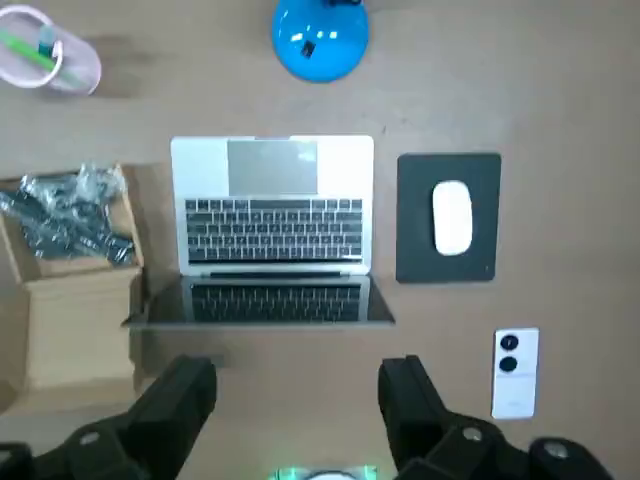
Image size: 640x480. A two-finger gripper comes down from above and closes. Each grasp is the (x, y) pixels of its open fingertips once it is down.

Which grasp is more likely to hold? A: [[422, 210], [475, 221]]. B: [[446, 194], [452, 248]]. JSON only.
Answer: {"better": "A", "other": "too_narrow"}

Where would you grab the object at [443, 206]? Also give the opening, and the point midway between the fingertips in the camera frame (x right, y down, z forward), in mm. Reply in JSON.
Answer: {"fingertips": [[425, 219], [473, 215]], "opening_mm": 76, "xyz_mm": [198, -42, 607]}

